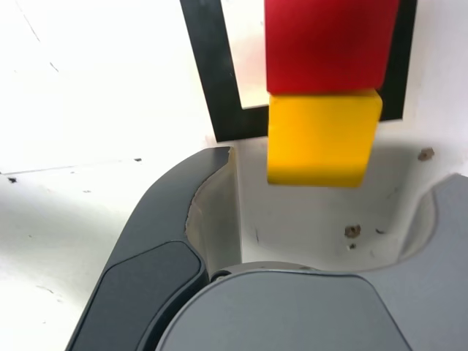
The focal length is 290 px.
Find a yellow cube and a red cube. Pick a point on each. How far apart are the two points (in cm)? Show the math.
Yellow cube: at (322, 137), depth: about 11.2 cm
Red cube: at (328, 44), depth: about 9.2 cm
Offset in the image plane: about 2.8 cm
Depth offset = 11.2 - 9.2 = 2.0 cm
Straight-line distance = sqrt(offset in the image plane^2 + depth offset^2) = sqrt(2.8^2 + 2.0^2) = 3.4 cm
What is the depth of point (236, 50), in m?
0.134
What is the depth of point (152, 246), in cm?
7.5
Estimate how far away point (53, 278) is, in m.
0.271
